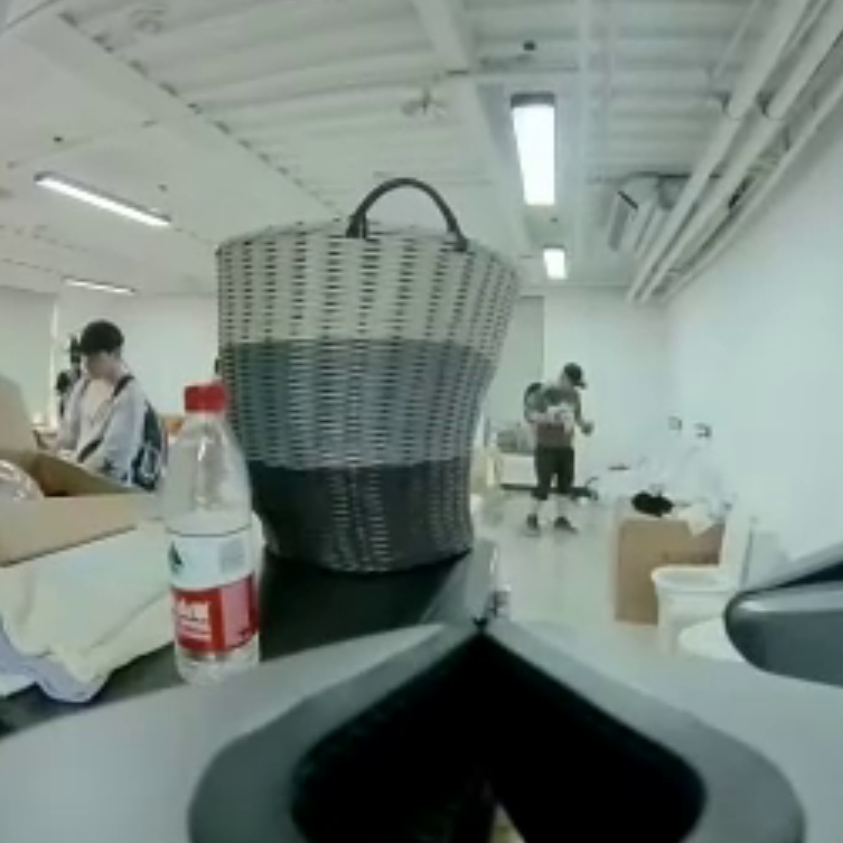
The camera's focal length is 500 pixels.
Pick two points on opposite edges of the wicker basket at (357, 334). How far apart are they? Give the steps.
Physical size ~ 33.7 cm
Edges: (226, 377), (488, 377)
Size in the image = 488 - 226 = 262 px
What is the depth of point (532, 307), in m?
4.781
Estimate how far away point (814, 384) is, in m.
2.067
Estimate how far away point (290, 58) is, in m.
2.226
